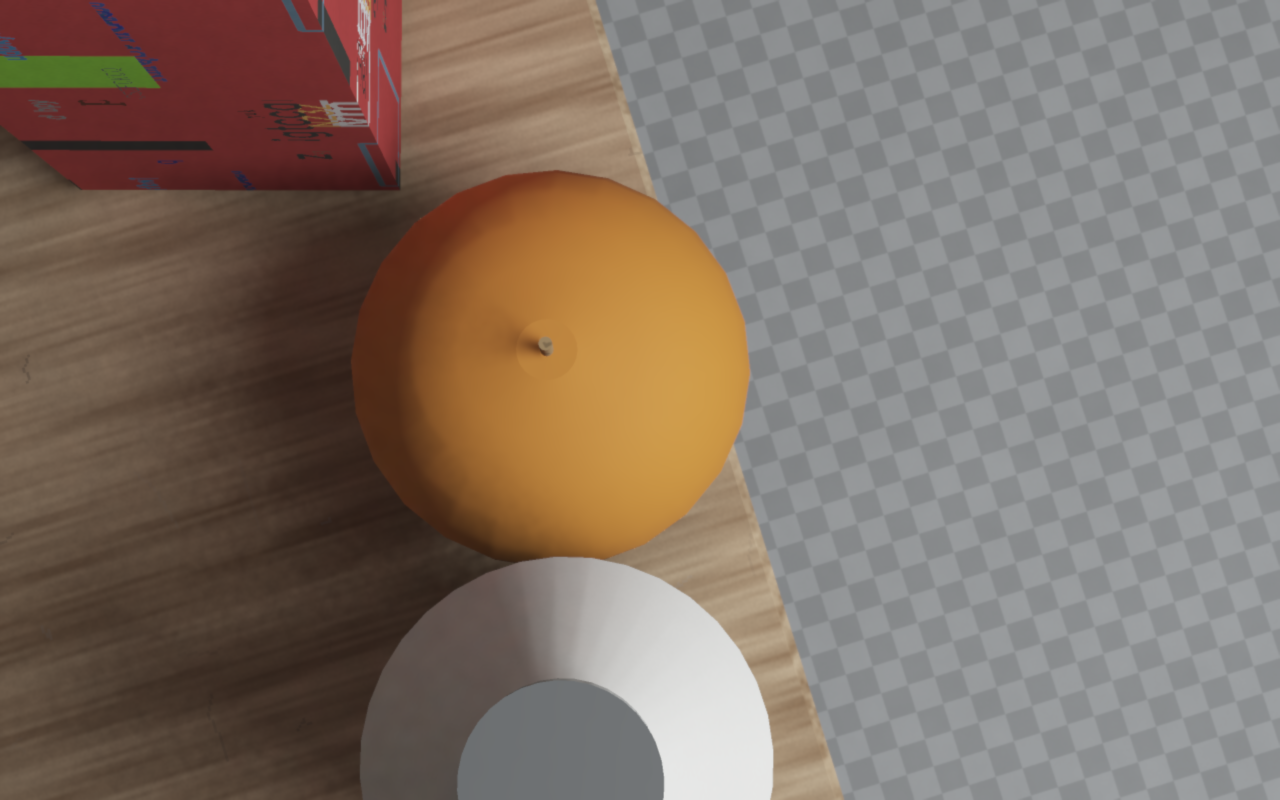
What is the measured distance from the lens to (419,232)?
0.476m

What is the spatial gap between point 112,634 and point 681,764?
0.605ft

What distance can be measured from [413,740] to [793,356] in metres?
0.959

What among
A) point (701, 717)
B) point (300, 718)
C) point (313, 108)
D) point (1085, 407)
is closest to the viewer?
point (701, 717)

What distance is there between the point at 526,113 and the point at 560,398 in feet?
0.328

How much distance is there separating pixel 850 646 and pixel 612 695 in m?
0.981

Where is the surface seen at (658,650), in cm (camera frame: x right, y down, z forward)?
(0.3, 4.0, 39.1)

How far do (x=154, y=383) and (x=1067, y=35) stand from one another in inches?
36.18

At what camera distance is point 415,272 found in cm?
46.7

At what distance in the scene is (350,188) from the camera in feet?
1.730

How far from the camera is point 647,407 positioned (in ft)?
1.506

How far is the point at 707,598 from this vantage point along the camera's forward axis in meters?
0.524

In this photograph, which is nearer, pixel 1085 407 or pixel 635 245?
pixel 635 245

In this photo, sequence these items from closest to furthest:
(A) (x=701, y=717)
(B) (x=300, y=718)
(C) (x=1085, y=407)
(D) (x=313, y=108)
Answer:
1. (A) (x=701, y=717)
2. (D) (x=313, y=108)
3. (B) (x=300, y=718)
4. (C) (x=1085, y=407)

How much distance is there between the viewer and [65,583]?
0.522 m

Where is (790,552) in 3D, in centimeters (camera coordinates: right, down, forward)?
(8.2, 8.3, 132.9)

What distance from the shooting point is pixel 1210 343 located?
134.3cm

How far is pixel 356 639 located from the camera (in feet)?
1.713

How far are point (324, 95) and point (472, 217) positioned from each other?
0.047 meters

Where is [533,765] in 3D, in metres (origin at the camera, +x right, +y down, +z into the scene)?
(-0.015, 0.053, 0.355)

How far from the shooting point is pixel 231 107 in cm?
44.4

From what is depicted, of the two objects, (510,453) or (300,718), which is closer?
(510,453)

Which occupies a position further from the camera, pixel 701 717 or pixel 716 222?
pixel 716 222
